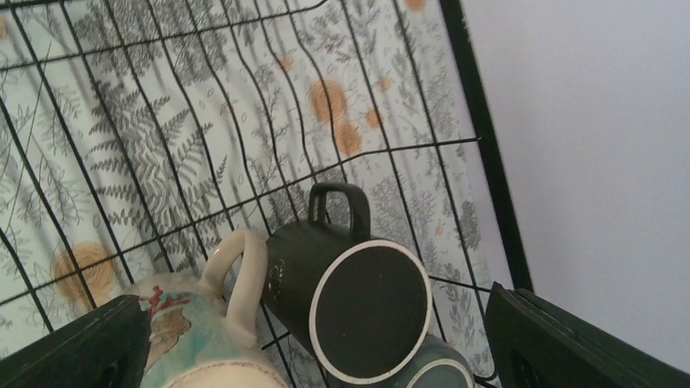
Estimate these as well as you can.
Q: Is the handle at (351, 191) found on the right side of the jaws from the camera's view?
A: Yep.
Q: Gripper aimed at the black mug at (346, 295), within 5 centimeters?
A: Nope.
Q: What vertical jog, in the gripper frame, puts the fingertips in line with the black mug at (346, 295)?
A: The gripper should go 7.8 centimeters down.
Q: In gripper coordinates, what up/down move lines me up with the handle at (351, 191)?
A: It's 4.3 centimeters down in the gripper's frame.
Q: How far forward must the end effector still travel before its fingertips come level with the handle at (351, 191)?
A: About 14.9 centimeters along the axis.
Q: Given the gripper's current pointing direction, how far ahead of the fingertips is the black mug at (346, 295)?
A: 9.3 centimeters or so.
